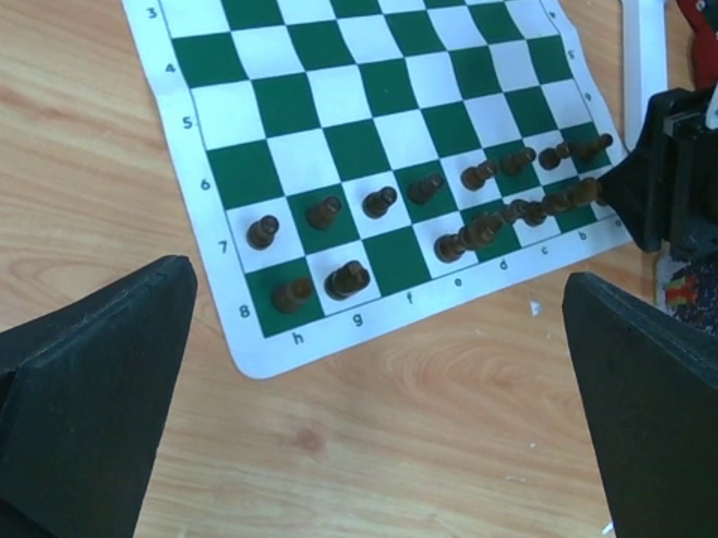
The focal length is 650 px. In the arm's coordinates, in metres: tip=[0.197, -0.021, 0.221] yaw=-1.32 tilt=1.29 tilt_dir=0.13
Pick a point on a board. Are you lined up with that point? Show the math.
Board: pixel (356, 72)
Going straight down, the gripper lands at: (216, 377)
Error right in the picture ~ 0.067 m
Error up in the picture ~ 0.198 m
Picture right, in the arm's axes = (cos(yaw), sin(yaw)) = (cos(-1.32), sin(-1.32)) = (0.248, -0.969)
Picture up, in the arm's axes = (-sin(yaw), cos(yaw)) = (0.969, 0.248)
Move = error right * picture right + error up * picture up = 0.067 * (0.248, -0.969) + 0.198 * (0.969, 0.248) = (0.208, -0.016) m
Goal = tip + move = (0.197, -0.021) + (0.208, -0.016) = (0.405, -0.037) m
Distance to move = sqrt(0.208**2 + (-0.016)**2) = 0.209 m
Lined up (within 0.02 m)? 0.209 >= 0.02, so no
